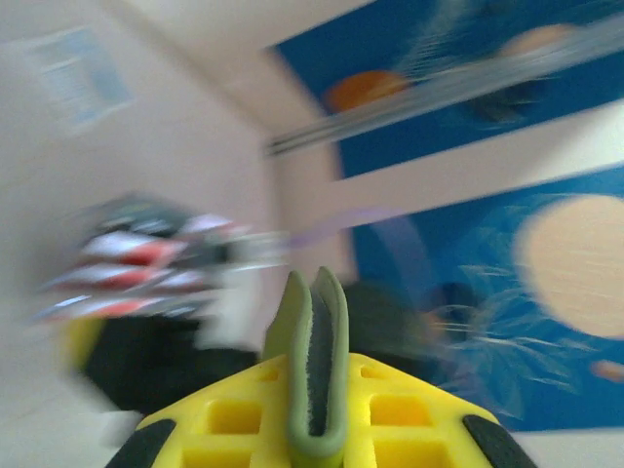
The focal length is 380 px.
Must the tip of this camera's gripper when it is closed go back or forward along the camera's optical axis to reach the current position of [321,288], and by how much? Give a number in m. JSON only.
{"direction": "forward", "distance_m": 0.021}

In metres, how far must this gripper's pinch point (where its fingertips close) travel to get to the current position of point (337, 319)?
0.015

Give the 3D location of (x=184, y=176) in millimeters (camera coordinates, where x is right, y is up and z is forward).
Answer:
(-188, 83, 563)

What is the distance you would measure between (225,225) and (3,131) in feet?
0.725

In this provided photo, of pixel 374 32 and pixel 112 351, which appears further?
pixel 374 32

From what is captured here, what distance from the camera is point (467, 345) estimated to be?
2.276 feet

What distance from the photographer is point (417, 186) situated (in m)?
0.791

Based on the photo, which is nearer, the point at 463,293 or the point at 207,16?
the point at 207,16

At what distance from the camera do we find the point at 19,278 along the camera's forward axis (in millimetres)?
324

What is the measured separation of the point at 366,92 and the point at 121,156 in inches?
20.31

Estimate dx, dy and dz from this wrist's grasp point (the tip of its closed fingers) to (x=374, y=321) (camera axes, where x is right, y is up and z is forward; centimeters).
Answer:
(3.0, -1.0, 10.2)

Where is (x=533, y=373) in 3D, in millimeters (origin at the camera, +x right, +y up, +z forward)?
(376, -239, 646)

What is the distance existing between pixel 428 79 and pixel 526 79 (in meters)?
0.185

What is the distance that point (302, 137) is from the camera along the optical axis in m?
0.891

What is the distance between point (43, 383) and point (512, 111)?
83.6cm

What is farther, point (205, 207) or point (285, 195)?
point (285, 195)

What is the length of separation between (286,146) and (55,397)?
0.695 metres

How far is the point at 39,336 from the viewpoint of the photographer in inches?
12.89

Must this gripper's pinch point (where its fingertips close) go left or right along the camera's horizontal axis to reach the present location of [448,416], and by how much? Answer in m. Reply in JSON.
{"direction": "right", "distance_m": 0.021}

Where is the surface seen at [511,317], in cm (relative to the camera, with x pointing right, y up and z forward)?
(35.3, -14.9, 67.7)

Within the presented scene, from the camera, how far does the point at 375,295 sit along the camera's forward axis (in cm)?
21.6

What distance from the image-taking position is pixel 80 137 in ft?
1.347

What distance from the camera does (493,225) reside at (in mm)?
719

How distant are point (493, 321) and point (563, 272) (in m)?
0.144

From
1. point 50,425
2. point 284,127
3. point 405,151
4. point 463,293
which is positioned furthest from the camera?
point 284,127

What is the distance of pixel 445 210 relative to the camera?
2.495 ft

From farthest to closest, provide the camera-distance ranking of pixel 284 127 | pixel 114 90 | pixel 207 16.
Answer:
pixel 284 127 → pixel 207 16 → pixel 114 90
